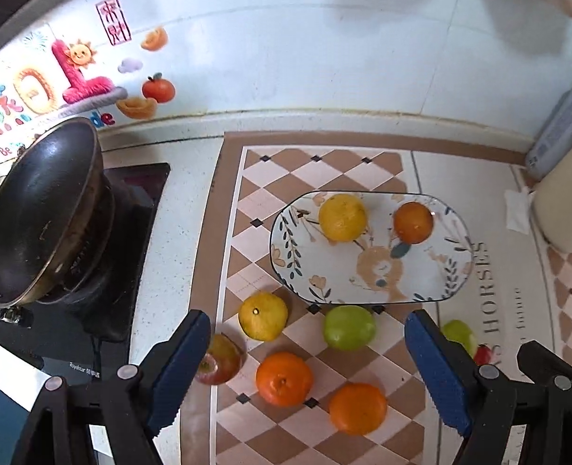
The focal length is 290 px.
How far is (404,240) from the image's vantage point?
0.355 metres

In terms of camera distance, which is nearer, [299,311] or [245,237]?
[299,311]

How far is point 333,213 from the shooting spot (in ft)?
1.115

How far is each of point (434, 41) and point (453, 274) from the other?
0.330 metres

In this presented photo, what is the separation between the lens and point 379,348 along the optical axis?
323 mm

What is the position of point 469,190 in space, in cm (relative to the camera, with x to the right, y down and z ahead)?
(30.9, -7.2, 41.2)

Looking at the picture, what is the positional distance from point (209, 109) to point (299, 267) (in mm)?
313

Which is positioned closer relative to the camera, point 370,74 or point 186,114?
point 370,74

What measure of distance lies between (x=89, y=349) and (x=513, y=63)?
0.792m

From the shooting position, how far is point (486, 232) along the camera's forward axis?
0.377 m

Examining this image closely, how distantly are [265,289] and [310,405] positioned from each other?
0.159 meters

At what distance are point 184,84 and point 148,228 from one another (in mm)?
238

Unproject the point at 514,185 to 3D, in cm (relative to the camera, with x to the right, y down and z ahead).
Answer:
(42.8, -9.1, 41.1)

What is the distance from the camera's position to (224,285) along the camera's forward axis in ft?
1.231

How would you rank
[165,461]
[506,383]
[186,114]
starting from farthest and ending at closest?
[186,114], [165,461], [506,383]

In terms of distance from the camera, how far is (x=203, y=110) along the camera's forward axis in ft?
1.499

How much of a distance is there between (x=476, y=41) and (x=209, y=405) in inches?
24.16

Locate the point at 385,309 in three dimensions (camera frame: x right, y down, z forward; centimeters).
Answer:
(12.6, 10.0, 34.4)

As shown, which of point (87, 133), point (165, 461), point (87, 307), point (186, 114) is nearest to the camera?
point (165, 461)

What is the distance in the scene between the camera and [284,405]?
27.5 centimetres

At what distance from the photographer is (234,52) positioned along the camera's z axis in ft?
1.157

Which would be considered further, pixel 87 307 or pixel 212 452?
pixel 87 307

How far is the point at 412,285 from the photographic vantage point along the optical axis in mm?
344
